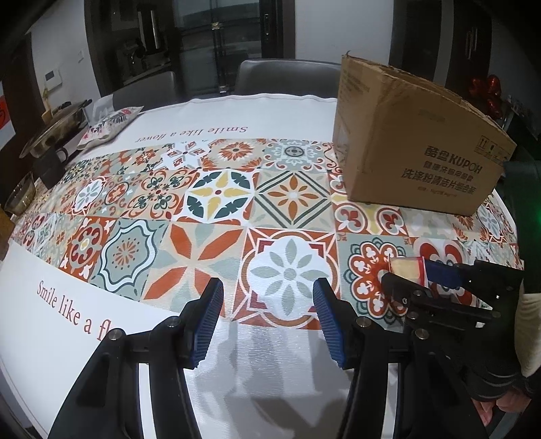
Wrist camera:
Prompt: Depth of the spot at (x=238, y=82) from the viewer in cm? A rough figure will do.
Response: About 52cm

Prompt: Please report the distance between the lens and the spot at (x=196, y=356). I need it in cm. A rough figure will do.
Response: About 7cm

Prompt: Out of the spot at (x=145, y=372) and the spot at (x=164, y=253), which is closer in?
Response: The spot at (x=145, y=372)

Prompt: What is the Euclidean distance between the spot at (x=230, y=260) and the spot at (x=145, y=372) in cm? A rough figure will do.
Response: About 13cm

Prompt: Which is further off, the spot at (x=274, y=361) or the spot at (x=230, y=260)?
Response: The spot at (x=230, y=260)

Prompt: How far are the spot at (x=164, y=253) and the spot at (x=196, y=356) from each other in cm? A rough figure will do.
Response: About 15cm

